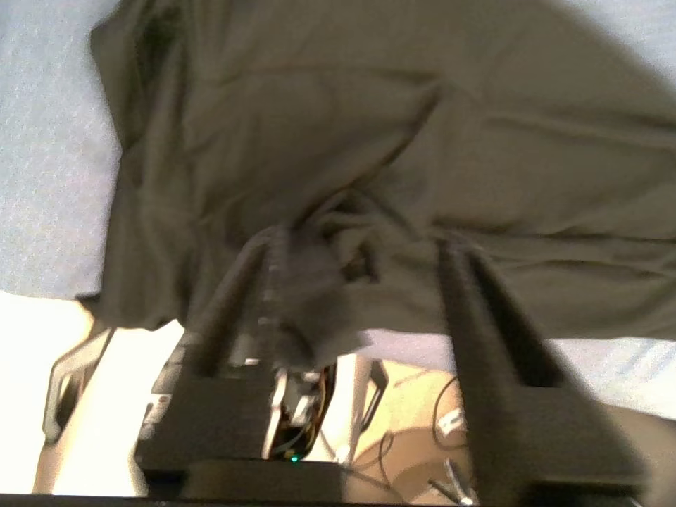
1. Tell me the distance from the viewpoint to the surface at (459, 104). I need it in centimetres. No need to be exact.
27 centimetres from the camera.
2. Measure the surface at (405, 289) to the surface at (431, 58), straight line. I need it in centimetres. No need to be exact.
approx 16 centimetres
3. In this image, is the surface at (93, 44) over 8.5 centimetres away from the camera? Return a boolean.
true
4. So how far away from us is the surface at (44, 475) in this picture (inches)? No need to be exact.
That's 27 inches.
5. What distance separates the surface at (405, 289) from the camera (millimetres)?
Roughly 337 millimetres.
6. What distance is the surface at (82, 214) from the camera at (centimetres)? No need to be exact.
Estimated at 25 centimetres.
